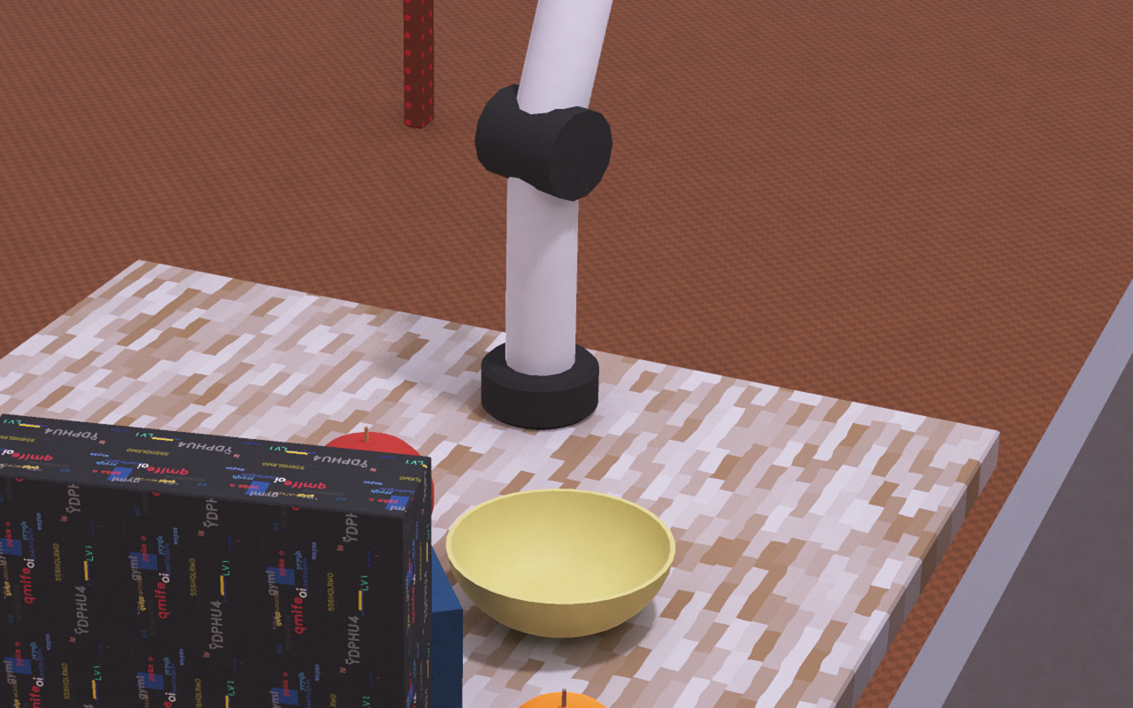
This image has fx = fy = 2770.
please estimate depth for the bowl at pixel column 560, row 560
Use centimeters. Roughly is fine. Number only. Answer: 172
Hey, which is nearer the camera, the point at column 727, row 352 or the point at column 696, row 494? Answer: point at column 696, row 494
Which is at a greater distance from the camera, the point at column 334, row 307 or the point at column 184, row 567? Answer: point at column 334, row 307
